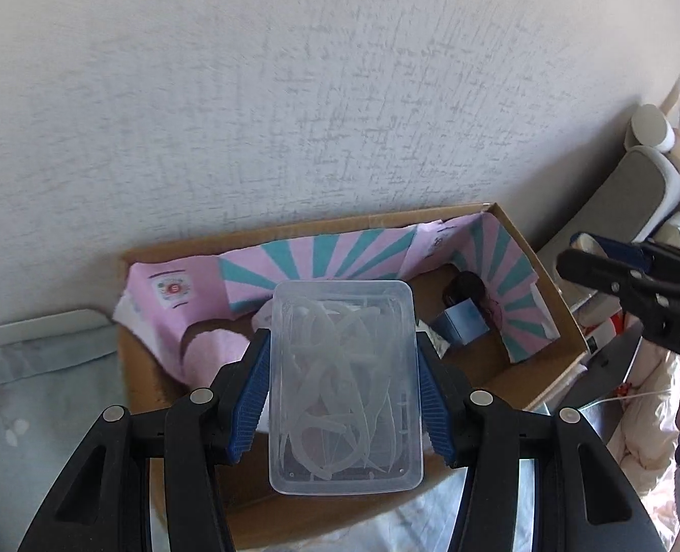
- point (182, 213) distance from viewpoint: 19.6 cm.
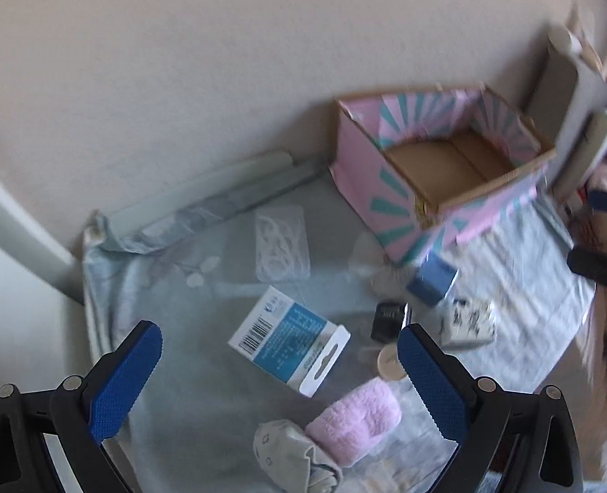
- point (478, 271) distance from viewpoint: 32.1 cm.
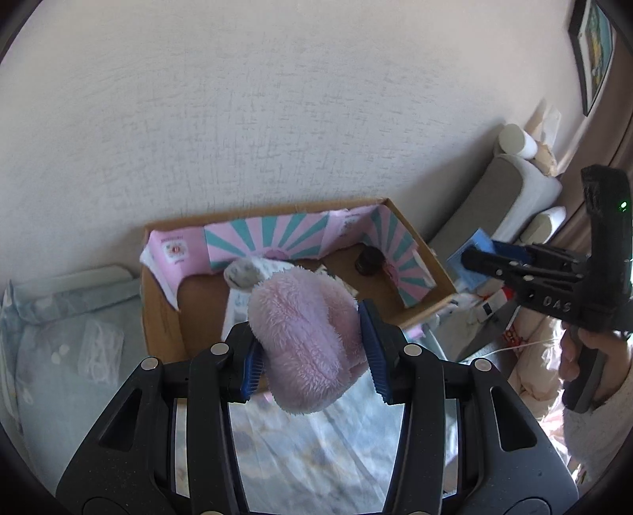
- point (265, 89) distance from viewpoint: 19.0 cm.
